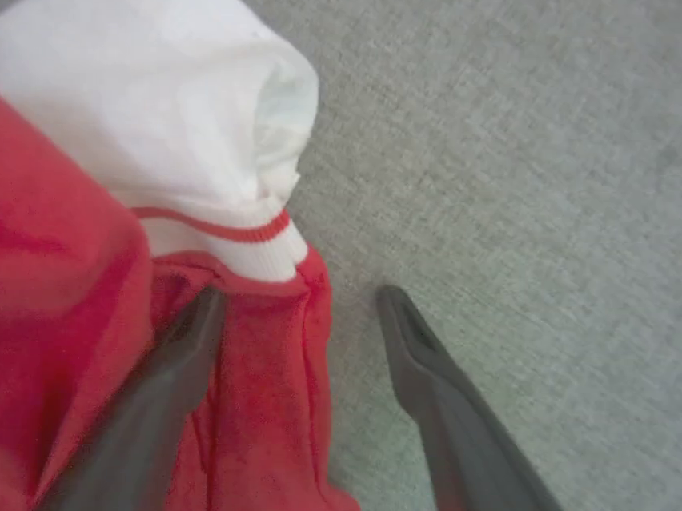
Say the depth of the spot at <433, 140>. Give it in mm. approximately 98 mm
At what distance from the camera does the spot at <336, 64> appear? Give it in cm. approximately 9.3 cm
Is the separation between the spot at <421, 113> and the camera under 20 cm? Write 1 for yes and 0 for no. 1
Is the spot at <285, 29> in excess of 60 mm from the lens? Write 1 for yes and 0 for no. 1
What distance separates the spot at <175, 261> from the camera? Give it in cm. approximately 9.2 cm
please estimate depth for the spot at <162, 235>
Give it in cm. approximately 8.8 cm
